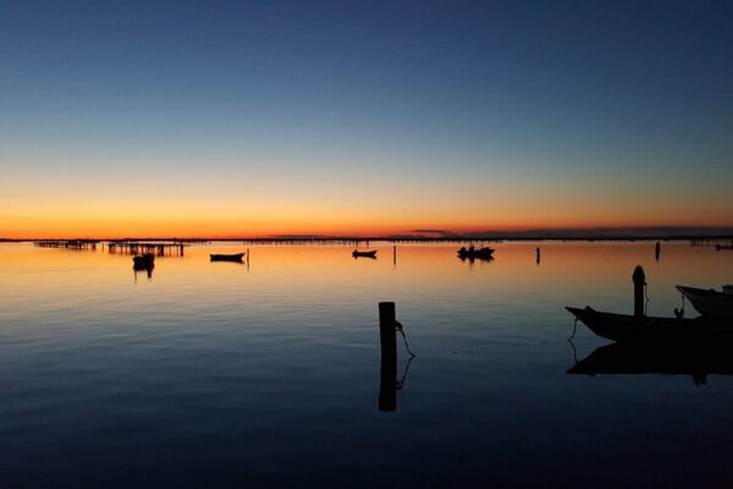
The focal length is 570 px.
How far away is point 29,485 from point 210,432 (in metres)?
3.49

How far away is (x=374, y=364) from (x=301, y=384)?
10.5 feet

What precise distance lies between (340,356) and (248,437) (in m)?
8.17

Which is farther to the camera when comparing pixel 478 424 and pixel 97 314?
pixel 97 314

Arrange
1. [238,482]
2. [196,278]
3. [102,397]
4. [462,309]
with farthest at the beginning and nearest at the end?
[196,278], [462,309], [102,397], [238,482]

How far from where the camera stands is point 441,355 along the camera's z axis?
20.5m

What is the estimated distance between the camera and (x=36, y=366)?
60.7ft

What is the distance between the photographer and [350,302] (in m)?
35.9

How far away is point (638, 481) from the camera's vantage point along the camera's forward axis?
32.8 ft

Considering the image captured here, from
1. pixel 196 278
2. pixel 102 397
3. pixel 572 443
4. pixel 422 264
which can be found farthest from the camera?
pixel 422 264

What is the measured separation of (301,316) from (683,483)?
22123 millimetres

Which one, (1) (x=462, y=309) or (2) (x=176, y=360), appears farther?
(1) (x=462, y=309)

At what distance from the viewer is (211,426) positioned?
12.6 meters

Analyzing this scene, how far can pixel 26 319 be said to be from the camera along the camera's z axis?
28.8 metres

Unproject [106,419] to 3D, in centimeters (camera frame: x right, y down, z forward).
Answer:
(-599, 405, 1309)

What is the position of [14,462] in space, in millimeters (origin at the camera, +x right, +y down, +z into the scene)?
(-6593, 4079, 10602)

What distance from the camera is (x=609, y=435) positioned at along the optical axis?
40.0 feet

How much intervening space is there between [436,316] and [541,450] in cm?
1886

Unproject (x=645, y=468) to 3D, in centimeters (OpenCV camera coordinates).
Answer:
(518, 416, 1052)

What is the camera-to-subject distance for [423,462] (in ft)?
35.3

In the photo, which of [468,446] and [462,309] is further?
[462,309]

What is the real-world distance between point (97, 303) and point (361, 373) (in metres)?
24.4

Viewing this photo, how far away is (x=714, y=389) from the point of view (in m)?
16.2
